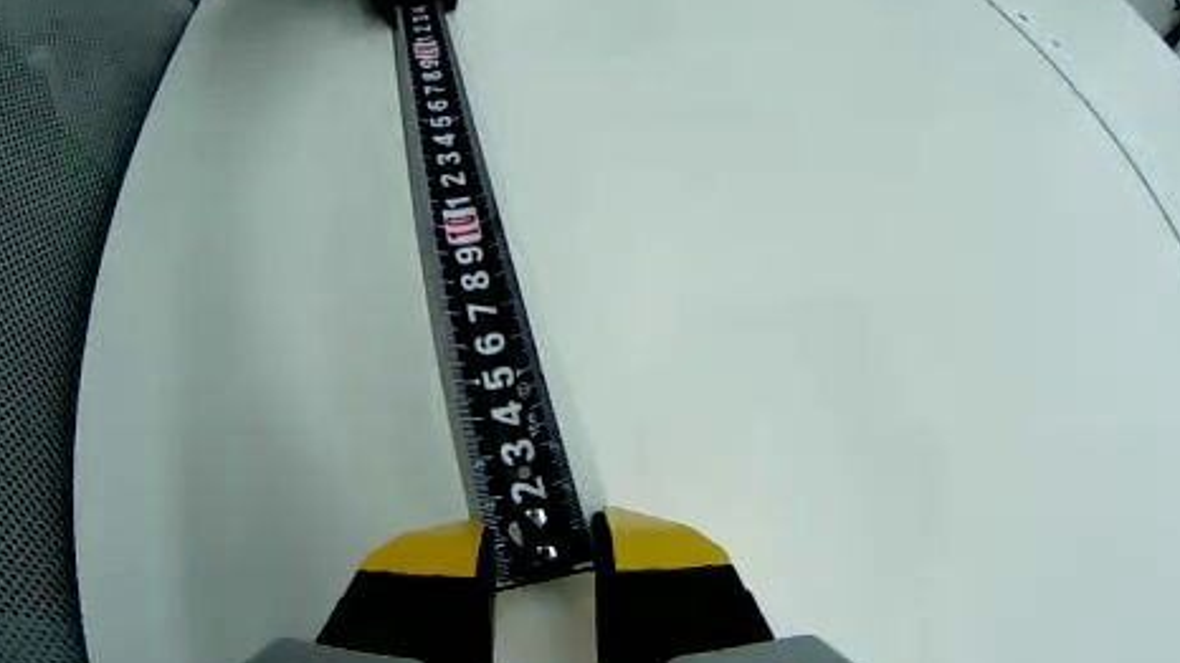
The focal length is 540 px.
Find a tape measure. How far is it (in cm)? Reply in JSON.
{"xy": [505, 431], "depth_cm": 12.8}
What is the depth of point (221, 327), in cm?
16.4
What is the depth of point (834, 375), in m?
0.140
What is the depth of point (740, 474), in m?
0.129
